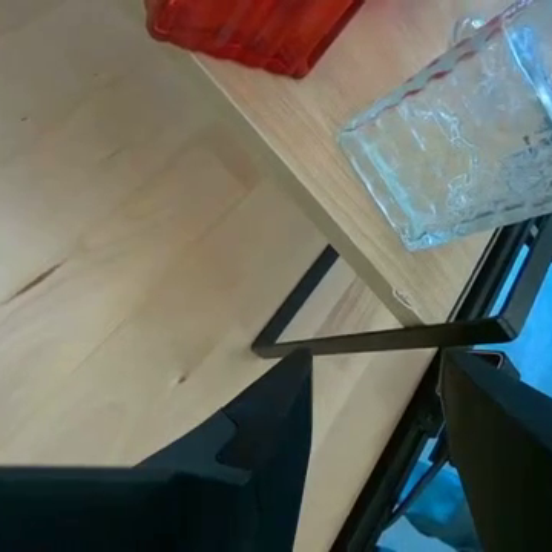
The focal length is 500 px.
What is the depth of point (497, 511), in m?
0.078
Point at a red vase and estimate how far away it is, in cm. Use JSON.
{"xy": [272, 36], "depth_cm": 14.2}
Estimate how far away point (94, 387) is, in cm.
24.4
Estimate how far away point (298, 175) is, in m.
0.159
